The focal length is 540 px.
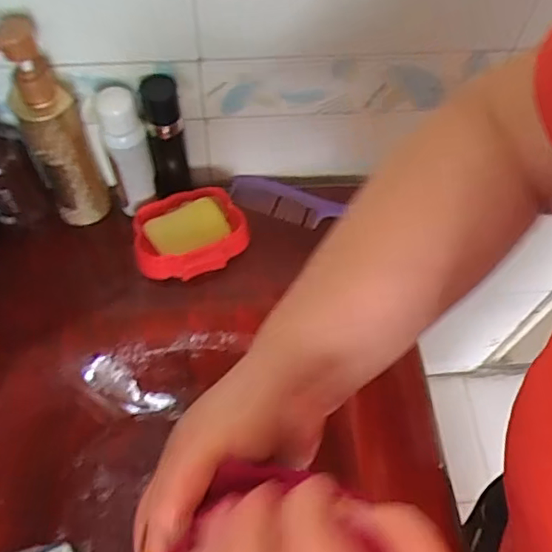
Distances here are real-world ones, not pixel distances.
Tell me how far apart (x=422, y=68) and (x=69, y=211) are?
392 millimetres

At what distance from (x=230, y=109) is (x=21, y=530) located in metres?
0.440

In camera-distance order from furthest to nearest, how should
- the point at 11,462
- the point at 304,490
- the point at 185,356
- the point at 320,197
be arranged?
the point at 320,197 > the point at 185,356 > the point at 11,462 > the point at 304,490

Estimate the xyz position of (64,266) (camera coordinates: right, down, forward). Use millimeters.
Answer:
(-228, -11, 584)

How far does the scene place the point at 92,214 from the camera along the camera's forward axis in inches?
23.45

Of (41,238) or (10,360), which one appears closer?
(10,360)

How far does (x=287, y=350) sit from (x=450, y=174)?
133 mm

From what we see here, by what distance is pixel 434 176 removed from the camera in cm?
30.2

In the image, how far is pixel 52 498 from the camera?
0.508 meters

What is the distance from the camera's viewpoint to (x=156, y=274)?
57.0cm

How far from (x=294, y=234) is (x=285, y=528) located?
1.373 feet

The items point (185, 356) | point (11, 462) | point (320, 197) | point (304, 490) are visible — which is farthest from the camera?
point (320, 197)

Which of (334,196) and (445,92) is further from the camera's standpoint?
(334,196)

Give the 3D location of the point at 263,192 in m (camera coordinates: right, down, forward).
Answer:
(-0.015, -0.099, 0.648)

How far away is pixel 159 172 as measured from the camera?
22.91 inches

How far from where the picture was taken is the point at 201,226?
593mm

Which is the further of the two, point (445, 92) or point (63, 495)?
point (445, 92)

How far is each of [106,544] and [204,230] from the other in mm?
325

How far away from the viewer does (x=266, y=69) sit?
0.510m

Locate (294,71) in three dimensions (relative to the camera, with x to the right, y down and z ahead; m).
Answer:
(0.018, -0.194, 0.516)

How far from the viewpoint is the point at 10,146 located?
1.702ft

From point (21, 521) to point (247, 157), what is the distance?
16.72 inches

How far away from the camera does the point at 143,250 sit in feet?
1.805
